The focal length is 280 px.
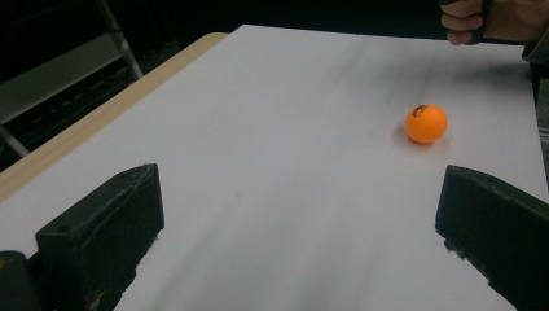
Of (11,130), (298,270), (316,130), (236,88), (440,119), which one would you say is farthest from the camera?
(11,130)

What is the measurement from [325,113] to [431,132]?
0.416 ft

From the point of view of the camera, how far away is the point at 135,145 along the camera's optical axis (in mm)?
362

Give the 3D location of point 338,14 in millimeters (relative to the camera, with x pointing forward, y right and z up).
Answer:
(617, 141, 311)

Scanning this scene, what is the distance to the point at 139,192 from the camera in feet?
0.23

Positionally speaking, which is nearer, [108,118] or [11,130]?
[108,118]

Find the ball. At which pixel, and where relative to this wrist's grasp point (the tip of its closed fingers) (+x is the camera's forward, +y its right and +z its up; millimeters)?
(426, 123), offset (166, 143, 39)

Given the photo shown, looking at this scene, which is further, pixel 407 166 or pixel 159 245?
pixel 407 166

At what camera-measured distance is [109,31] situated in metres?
1.67

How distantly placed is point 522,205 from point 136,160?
35.8 cm

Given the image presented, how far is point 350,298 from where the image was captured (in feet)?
0.68

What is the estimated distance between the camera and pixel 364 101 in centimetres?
36.9

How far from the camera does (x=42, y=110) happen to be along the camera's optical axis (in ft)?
5.16

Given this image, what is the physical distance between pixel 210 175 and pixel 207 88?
184 millimetres

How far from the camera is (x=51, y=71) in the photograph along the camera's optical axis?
148.2cm

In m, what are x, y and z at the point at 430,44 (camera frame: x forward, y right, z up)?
(0.452, 0.253, 0.180)

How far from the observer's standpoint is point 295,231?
0.820ft

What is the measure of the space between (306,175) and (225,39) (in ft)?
1.29
